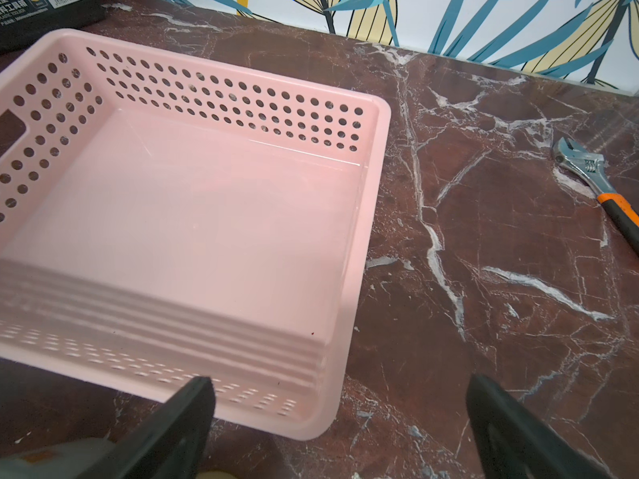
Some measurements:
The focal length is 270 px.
Please report the distance between the lens and the orange-handled wrench. (in metres)
0.335
In the left-right direction, how far is the orange-handled wrench from the fingers, in metres? Count left as positive.
-0.289
From the tips of the fingers, how far is it to the pink basket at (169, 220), in metres?
0.260
In the tool frame, what's the up/down move from the current aim to the orange-handled wrench, in metres? Count up as positive.
+0.019
